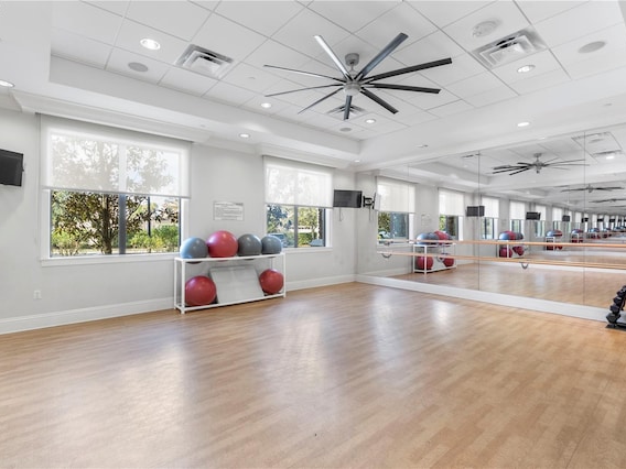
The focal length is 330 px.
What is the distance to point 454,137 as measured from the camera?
6.21 meters

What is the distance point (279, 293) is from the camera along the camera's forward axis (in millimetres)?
6899

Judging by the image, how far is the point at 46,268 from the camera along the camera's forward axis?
15.9 ft

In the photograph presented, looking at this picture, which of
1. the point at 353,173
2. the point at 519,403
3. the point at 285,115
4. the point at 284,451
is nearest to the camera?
the point at 284,451

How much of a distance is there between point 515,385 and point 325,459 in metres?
1.96

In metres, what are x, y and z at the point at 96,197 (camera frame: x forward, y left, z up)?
(5.39, 3.50, 0.60)

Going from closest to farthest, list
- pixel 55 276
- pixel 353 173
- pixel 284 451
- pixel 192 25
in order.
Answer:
pixel 284 451
pixel 192 25
pixel 55 276
pixel 353 173

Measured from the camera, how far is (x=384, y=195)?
8464mm

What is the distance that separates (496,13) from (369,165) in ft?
17.5

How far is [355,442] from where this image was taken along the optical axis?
218 centimetres

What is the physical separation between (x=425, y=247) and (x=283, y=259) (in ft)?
10.6

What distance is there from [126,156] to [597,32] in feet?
21.3

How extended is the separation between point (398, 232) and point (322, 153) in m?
2.66

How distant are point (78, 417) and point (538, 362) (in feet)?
13.8

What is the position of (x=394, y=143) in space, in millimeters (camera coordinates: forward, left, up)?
(6985, -1710, 1916)

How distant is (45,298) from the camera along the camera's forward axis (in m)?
4.82

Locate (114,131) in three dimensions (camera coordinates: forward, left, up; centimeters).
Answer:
(535, 319, 165)

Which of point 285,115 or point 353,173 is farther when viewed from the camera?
point 353,173

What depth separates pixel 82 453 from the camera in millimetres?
2080

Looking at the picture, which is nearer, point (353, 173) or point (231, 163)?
point (231, 163)

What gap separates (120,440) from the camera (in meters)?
2.20

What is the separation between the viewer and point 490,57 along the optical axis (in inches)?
157
